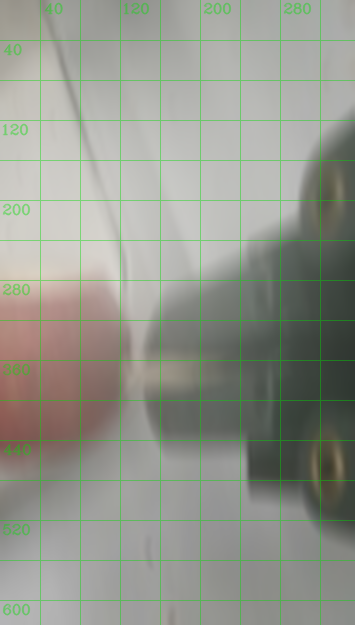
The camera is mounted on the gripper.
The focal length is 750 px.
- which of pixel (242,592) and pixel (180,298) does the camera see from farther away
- Pixel (242,592) is the farther one.
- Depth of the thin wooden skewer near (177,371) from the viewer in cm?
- Estimated at 9.4 cm.
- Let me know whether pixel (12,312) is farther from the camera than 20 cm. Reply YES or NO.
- NO
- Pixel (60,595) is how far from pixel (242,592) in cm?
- It comes to 4.9 cm.
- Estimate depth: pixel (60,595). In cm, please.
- Maybe 16.0 cm.
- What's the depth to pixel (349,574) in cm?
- Close to 12.2 cm.
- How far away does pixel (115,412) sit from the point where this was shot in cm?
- Estimated at 9.6 cm.
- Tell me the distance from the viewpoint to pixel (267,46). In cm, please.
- It's about 18.7 cm away.
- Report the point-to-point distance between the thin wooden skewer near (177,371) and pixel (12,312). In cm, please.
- 2.1 cm or so.
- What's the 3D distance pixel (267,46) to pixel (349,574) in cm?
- Somewhere around 12.3 cm.
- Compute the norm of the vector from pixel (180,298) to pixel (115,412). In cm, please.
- Around 1.7 cm, point to point.
